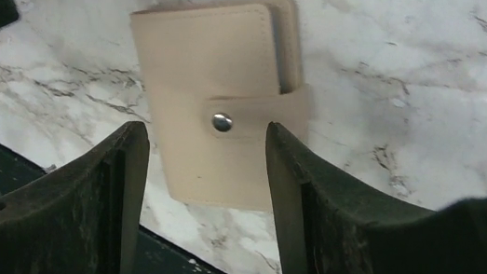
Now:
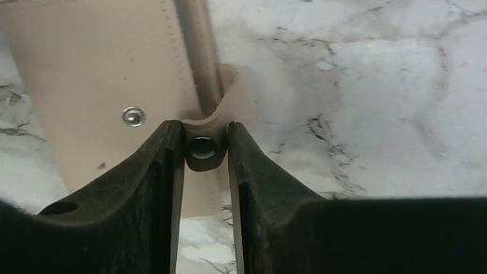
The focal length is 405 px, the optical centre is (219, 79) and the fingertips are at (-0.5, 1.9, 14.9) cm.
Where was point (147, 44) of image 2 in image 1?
[246, 59]
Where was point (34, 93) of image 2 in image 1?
[148, 85]
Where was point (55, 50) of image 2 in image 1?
[172, 52]
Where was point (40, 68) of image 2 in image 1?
[156, 66]
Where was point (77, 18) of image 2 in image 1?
[192, 31]
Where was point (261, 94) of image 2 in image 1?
[335, 116]
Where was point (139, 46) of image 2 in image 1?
[239, 59]
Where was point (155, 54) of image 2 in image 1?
[251, 68]
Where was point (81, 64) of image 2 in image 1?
[190, 66]
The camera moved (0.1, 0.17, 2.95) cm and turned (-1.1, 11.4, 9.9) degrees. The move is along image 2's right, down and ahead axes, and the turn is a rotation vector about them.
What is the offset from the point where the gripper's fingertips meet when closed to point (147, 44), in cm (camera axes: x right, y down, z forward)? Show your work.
Match in image 1: (246, 59)
Lens distortion: small
Without the rotation = (246, 59) rotated by (1.1, -11.4, -9.9) degrees = (161, 54)
Parallax in x = 161 − 147 = 14 px
Pixels from centre = 161 − 219 = -58 px
Depth = (focal length × move right − pixels from centre × move ahead) / parallax = (405 × 0.1 − (-58) × 2.95) / 14 = (40.5 − (-171.1)) / 14 = 211.6 / 14 = 15.1 cm
Right of the camera = (x − centre x) × depth / focal length = (147 − 219) × 15.1 / 405 = -2.7 cm
Down from the camera = (y − centre y) × depth / focal length = (44 − 79) × 15.1 / 405 = -1.3 cm
Offset = (right, down, depth) − fingertips = (-2.7, -1.3, 15.1) − (-0.5, 1.9, 14.9) = (-2.2, -3.2, 0.2) cm
Would closing now pinch that exact spot? no
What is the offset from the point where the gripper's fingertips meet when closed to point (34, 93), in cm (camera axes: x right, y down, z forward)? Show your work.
Match in image 1: (148, 85)
Lens distortion: small
Without the rotation = (148, 85) rotated by (1.1, -11.4, -9.9) degrees = (63, 97)
Parallax in x = 63 − 34 = 29 px
Pixels from centre = 63 − 219 = -156 px
Depth = (focal length × move right − pixels from centre × move ahead) / parallax = (405 × 0.1 − (-156) × 2.95) / 29 = (40.5 − (-460.2)) / 29 = 500.7 / 29 = 17.3 cm
Right of the camera = (x − centre x) × depth / focal length = (34 − 219) × 17.3 / 405 = -7.9 cm
Down from the camera = (y − centre y) × depth / focal length = (93 − 79) × 17.3 / 405 = 0.6 cm
Offset = (right, down, depth) − fingertips = (-7.9, 0.6, 17.3) − (-0.5, 1.9, 14.9) = (-7.4, -1.3, 2.4) cm
Would closing now pinch that exact spot? no
